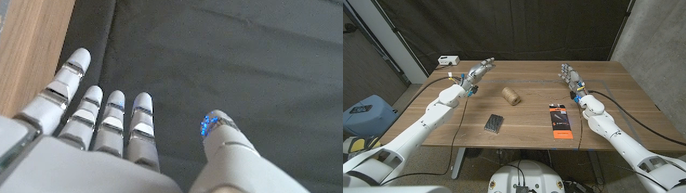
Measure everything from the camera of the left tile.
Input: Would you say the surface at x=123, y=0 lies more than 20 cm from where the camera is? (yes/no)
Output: Yes
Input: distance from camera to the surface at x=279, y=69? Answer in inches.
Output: 22.8 in
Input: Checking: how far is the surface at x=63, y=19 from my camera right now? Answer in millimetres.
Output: 404 mm
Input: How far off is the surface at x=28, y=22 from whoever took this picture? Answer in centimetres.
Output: 25.8 cm
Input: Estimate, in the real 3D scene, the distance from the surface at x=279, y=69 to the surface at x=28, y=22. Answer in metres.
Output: 0.510 m
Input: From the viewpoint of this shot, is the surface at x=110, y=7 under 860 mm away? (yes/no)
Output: Yes
